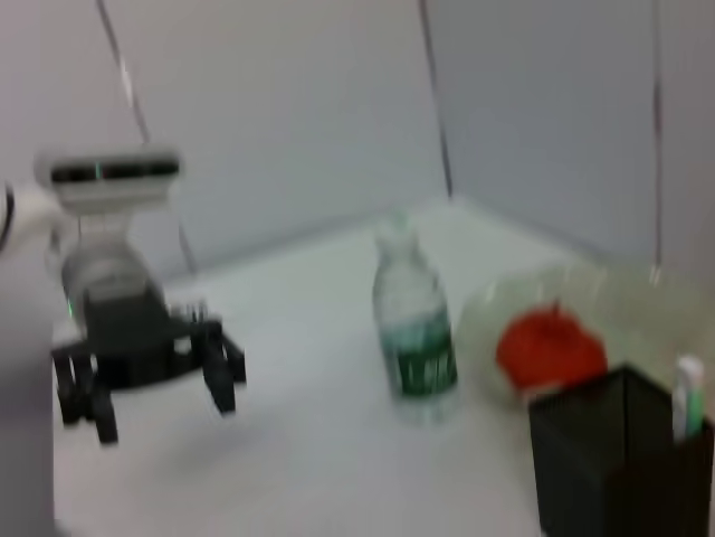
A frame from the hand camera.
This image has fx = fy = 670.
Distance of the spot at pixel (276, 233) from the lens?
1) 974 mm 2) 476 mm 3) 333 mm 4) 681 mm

1) 974 mm

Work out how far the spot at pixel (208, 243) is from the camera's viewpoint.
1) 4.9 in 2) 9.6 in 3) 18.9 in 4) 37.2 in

4) 37.2 in

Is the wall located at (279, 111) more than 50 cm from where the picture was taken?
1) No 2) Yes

2) Yes

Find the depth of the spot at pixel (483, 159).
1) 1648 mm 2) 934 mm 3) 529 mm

2) 934 mm

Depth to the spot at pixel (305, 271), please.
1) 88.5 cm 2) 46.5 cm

1) 88.5 cm

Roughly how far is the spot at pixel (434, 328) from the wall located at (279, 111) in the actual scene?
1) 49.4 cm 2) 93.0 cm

1) 49.4 cm

